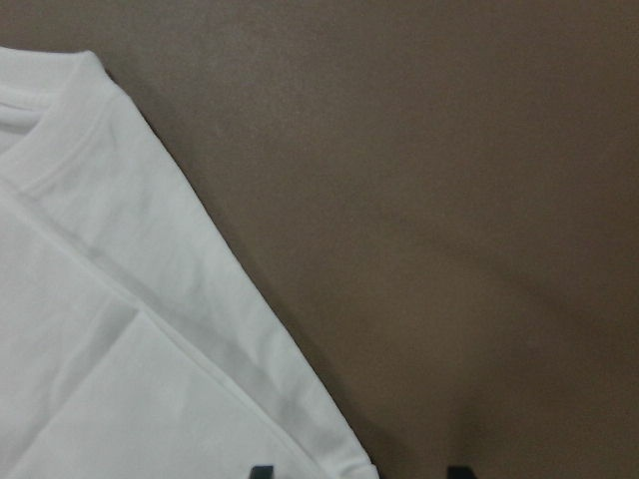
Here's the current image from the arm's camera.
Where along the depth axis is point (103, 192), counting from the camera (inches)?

Estimated at 7.6in.

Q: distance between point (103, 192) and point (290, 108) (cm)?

Close to 8.6cm.

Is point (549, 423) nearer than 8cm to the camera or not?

no

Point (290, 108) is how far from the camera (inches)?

Maybe 7.3in.

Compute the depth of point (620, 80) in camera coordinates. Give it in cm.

16.4cm or so.

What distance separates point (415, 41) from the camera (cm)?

I'd say 18.1cm.

